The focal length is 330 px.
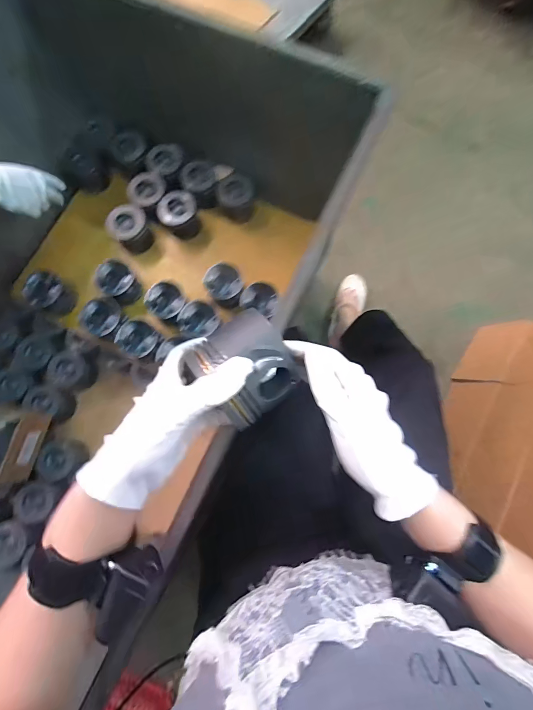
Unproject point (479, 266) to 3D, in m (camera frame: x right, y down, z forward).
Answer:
(0.901, -0.375, 1.417)

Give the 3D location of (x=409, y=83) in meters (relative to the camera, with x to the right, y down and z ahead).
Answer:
(0.640, -1.219, 1.500)

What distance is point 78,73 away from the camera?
2.744 feet

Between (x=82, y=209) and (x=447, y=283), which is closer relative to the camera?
(x=82, y=209)

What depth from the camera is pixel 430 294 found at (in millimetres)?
1192

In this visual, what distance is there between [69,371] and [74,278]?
256mm

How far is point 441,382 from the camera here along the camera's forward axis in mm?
1183

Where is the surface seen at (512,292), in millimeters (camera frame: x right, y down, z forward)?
(961, -246, 1306)

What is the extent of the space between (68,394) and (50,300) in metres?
0.238

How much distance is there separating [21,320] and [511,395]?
1229mm

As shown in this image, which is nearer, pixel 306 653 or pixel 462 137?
pixel 306 653

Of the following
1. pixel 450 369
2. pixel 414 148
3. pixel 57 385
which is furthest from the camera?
pixel 450 369

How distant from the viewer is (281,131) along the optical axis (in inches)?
40.39

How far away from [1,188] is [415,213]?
1.141 metres

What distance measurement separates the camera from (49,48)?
2.500ft

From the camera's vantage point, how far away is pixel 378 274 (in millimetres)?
1200

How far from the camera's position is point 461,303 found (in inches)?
46.69

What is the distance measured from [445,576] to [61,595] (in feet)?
0.972

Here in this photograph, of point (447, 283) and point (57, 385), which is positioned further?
point (447, 283)

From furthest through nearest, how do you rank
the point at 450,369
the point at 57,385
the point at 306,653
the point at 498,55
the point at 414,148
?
the point at 498,55 > the point at 450,369 > the point at 414,148 > the point at 57,385 > the point at 306,653

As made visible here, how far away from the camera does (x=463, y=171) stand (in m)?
1.096

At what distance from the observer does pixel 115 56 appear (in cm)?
86.8

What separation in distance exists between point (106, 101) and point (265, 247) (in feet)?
1.983
